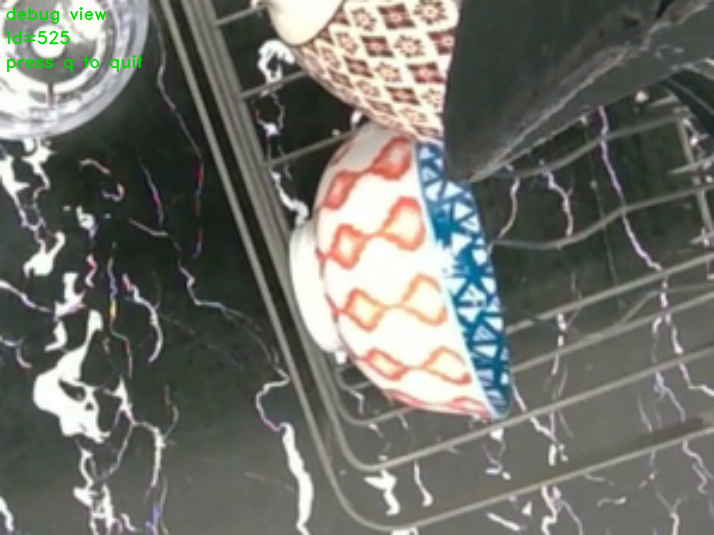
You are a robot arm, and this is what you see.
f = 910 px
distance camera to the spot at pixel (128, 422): 0.397 metres
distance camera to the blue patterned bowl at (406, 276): 0.281 metres
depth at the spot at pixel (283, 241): 0.396 metres
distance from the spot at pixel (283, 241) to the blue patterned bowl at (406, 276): 0.125 metres
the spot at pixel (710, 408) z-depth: 0.454 metres
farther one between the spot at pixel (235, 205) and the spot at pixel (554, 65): The spot at pixel (235, 205)
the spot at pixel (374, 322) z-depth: 0.292 metres
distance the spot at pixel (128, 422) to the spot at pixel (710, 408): 0.272 metres
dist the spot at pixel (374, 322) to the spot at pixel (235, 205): 0.125 metres
